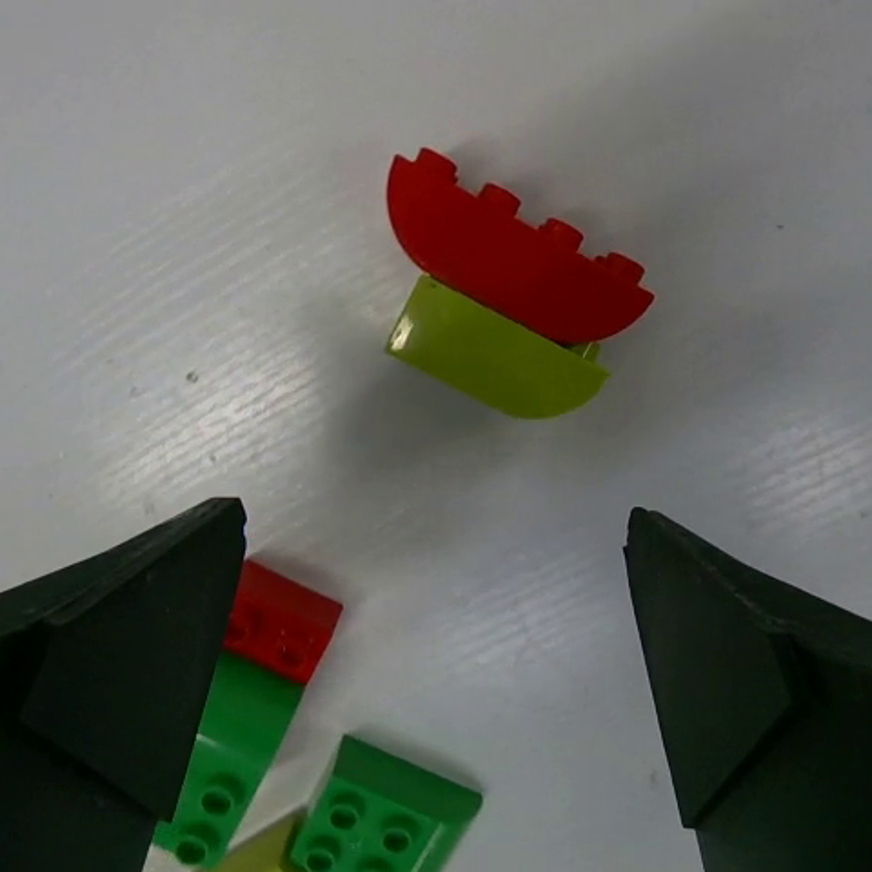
If a box is put right beside the green brick @ 251,703 on its right-hand side in the picture, is it horizontally closer to the green lego @ 449,336 than the green brick @ 251,703 is?
A) yes B) no
A
Would a gripper starting at the left edge of the image have more or less risk of hitting the green brick @ 251,703 than one at the right edge?
A) less B) more
B
